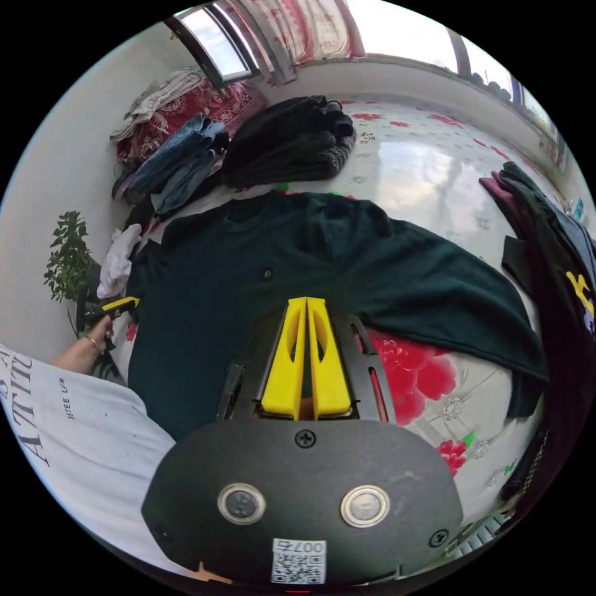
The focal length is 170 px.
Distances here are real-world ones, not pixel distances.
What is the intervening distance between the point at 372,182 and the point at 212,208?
21.41 inches

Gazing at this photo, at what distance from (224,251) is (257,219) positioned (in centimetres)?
12.2

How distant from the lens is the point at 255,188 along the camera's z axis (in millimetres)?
508

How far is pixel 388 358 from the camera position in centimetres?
24.5

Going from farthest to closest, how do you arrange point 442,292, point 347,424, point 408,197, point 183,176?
point 183,176 → point 408,197 → point 442,292 → point 347,424

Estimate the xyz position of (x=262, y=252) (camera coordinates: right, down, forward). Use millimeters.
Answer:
(-73, -114, 379)

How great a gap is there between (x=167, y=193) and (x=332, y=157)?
681 mm

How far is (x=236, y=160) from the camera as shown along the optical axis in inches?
17.58

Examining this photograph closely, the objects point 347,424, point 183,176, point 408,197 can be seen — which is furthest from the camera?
point 183,176

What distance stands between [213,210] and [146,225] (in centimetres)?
70.7

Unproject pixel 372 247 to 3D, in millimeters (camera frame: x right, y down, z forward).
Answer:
(147, -107, 307)

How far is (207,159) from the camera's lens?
19.14 inches

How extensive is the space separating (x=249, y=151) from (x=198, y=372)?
632 mm

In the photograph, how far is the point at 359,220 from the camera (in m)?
0.328

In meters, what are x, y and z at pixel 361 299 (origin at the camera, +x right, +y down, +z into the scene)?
(0.109, -0.006, 0.277)

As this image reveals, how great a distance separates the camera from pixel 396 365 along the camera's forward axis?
237 millimetres

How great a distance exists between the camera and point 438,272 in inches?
9.91

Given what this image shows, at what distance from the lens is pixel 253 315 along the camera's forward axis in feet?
1.082

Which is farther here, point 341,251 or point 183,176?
point 183,176

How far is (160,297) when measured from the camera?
42.8 cm

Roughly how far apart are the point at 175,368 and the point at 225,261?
0.288m

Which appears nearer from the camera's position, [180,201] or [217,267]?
[217,267]

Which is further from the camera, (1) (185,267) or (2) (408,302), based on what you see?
(1) (185,267)
